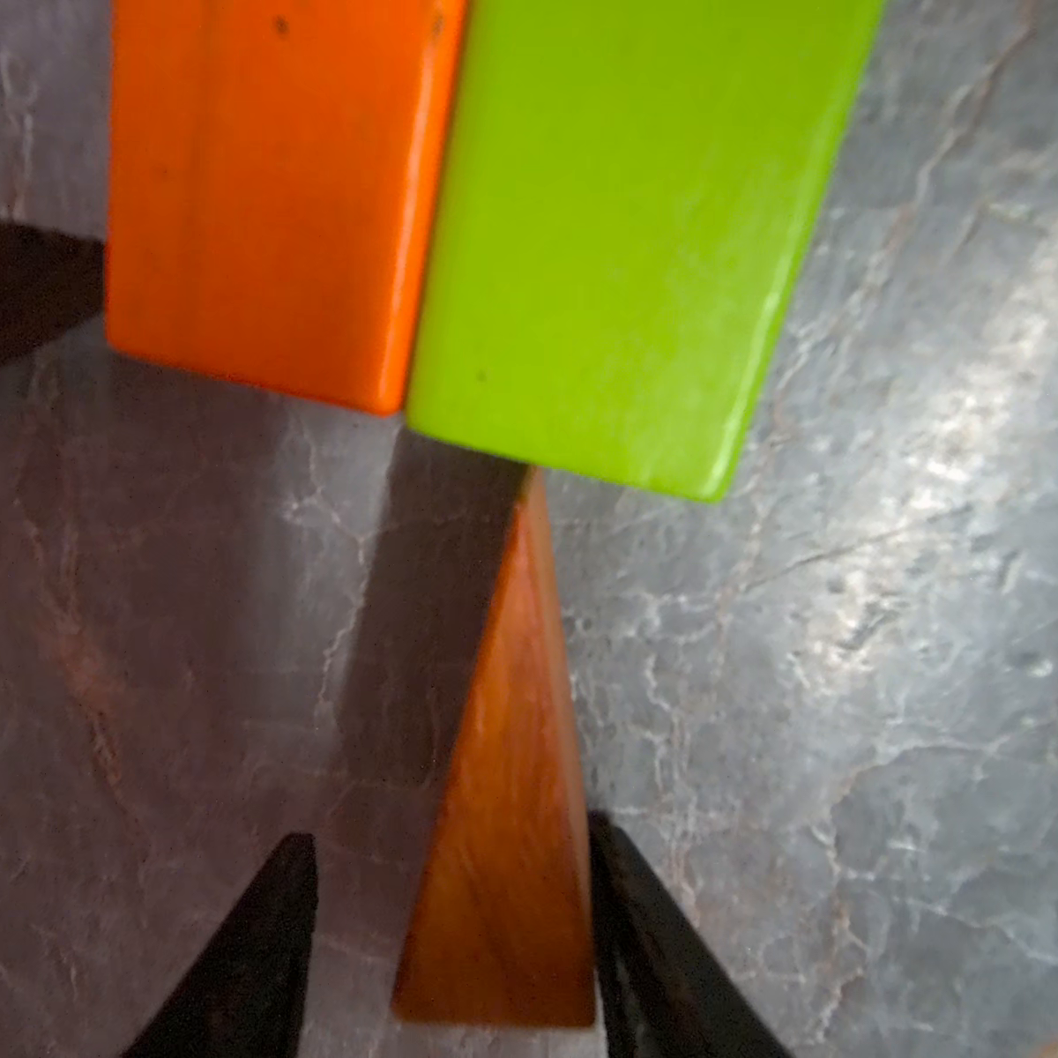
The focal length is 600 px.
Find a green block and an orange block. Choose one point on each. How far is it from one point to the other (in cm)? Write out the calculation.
Green block: pixel (650, 126), depth ~ 4.5 cm
Orange block: pixel (279, 104), depth ~ 4.9 cm
Offset across the image ~ 3.0 cm
Depth offset = 4.9 - 4.5 = 0.4 cm
Total distance = sqrt(offset across the image**2 + depth offset**2) = sqrt(3.0**2 + 0.4**2) = 3.0 cm
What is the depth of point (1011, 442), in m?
0.07
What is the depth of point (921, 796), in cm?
8.5
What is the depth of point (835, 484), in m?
0.08
